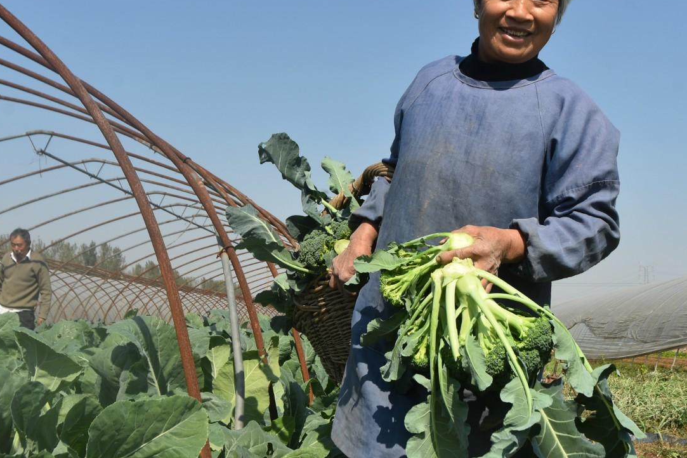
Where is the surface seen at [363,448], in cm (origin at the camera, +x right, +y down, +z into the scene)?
(5, 50, 164)

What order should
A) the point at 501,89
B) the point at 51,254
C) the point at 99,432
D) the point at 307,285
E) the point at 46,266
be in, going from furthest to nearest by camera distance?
1. the point at 51,254
2. the point at 46,266
3. the point at 307,285
4. the point at 501,89
5. the point at 99,432

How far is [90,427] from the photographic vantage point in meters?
1.35

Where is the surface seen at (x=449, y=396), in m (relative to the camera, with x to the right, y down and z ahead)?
(0.21, 0.33, 1.41)

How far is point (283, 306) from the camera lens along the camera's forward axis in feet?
7.42

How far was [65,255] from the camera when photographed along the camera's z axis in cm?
1236

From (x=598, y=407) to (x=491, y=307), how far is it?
31 cm

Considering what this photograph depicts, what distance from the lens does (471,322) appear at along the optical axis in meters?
1.42

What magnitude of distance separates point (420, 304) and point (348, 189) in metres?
0.83

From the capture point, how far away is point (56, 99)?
11.4 feet

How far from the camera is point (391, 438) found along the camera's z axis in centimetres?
159

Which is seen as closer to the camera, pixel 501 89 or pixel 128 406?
pixel 128 406

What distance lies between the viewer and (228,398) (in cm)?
267

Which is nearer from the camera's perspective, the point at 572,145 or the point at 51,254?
the point at 572,145

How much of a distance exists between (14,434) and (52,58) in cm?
89

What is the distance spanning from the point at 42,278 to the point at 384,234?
6.52 m

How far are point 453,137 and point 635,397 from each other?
7.58m

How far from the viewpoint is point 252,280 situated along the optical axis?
15.3 metres

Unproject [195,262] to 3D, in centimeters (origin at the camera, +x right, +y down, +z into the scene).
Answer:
(-278, 65, 1388)

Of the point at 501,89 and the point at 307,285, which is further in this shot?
the point at 307,285

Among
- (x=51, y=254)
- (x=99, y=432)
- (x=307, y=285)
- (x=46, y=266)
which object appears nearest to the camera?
(x=99, y=432)

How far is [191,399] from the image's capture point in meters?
1.40

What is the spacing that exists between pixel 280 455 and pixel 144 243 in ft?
33.5
